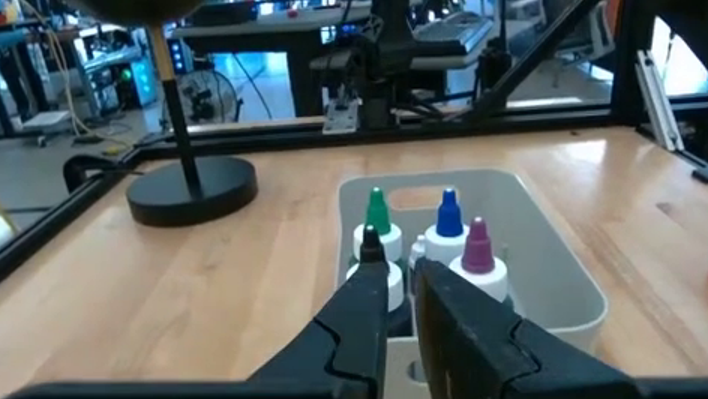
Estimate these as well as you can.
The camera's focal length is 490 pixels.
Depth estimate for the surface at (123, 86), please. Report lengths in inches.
174.6 in
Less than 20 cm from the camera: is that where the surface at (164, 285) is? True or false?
False
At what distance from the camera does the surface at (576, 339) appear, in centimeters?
22.3 cm
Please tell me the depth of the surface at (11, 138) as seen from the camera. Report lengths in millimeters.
3801 mm
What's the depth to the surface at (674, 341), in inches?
12.8 in
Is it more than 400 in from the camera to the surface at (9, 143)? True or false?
False
